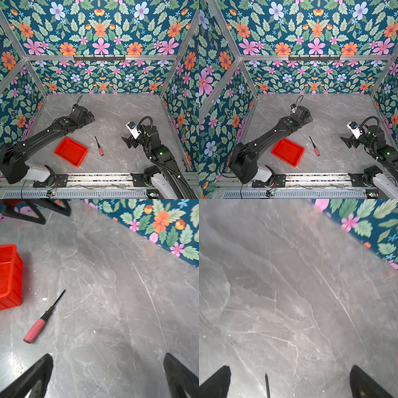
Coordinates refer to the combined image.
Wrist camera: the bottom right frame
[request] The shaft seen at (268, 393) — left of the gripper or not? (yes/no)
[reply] Yes.
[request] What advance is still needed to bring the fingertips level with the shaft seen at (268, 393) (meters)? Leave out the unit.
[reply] 0.077
